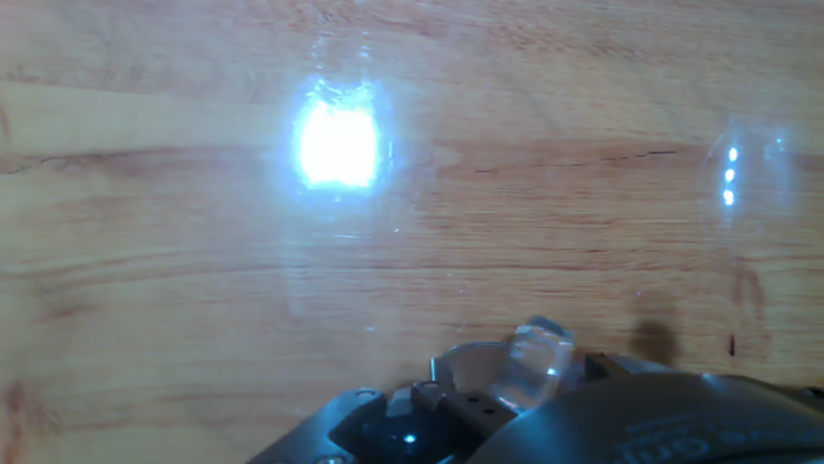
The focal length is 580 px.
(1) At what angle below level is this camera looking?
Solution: 88 deg
